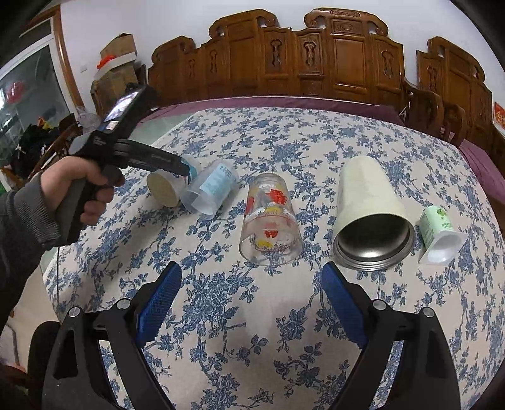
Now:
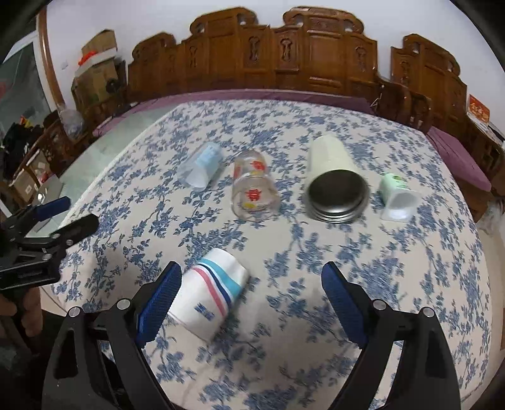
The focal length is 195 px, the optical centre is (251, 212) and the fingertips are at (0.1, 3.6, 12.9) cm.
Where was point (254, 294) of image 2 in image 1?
[259, 357]
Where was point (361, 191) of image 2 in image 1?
[402, 234]
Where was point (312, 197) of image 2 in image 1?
[342, 238]
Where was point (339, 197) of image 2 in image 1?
[374, 238]
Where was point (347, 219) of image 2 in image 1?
[381, 267]
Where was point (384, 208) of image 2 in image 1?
[424, 250]
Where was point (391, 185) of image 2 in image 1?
[435, 225]
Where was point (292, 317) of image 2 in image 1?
[300, 385]
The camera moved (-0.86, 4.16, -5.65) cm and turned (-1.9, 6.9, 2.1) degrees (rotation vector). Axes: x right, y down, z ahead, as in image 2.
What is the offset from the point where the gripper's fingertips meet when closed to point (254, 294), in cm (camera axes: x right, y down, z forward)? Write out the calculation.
Same point in image 1: (259, 357)
Lens distortion: too large to triangulate
Depth by eye ≈ 21.4 cm
Right of the camera ≈ 0.4 cm
Down from the camera ≈ 9.5 cm
Offset = (right, down, depth) - fingertips = (0.4, 9.5, 21.4) - (0.1, 3.6, 12.9) = (0.3, 5.9, 8.5) cm
If I closed now, would that point be between the fingertips? no
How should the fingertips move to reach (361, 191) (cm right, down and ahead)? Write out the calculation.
Same point in image 1: (402, 234)
Lens distortion: too large to triangulate
Depth by eye ≈ 24.2 cm
Right of the camera ≈ 15.5 cm
Down from the camera ≈ -2.9 cm
Offset = (right, down, depth) - fingertips = (15.5, -2.9, 24.2) - (0.1, 3.6, 12.9) = (15.4, -6.5, 11.3) cm
If I closed now, would that point be between the fingertips? no
